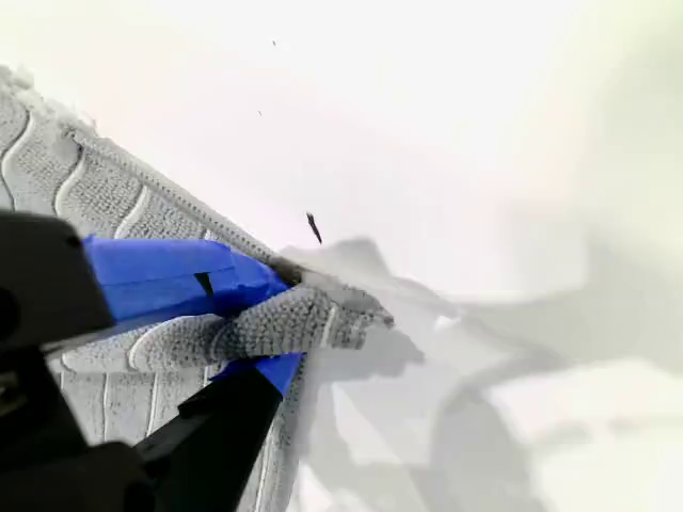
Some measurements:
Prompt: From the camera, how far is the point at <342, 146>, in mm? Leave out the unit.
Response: 143

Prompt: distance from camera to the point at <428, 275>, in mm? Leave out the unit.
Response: 140

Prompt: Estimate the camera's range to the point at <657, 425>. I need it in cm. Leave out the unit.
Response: 12.5

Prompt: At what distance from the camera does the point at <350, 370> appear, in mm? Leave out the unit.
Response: 155

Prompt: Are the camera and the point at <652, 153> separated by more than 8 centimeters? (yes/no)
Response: Yes.

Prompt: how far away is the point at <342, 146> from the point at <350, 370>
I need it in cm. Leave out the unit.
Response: 7.0

